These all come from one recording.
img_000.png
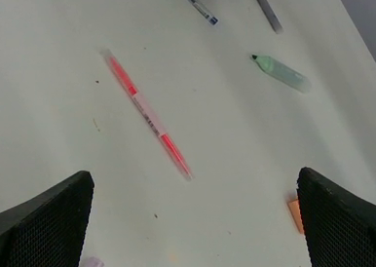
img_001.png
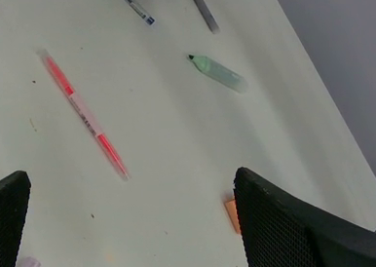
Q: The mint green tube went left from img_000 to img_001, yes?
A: yes
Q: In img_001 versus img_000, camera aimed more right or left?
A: right
